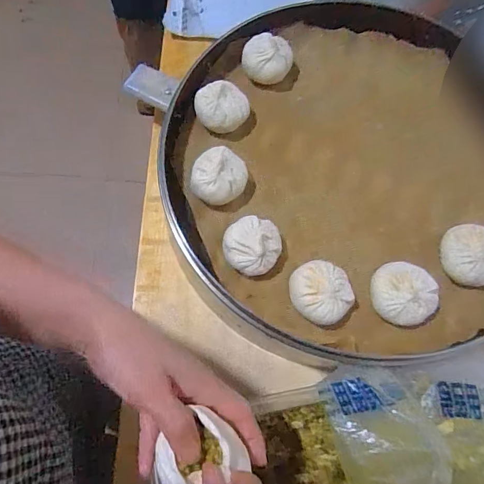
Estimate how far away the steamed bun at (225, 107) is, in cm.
47.4
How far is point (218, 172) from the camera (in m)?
0.43
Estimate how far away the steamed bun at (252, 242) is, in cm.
42.3
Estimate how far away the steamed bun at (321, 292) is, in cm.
41.1
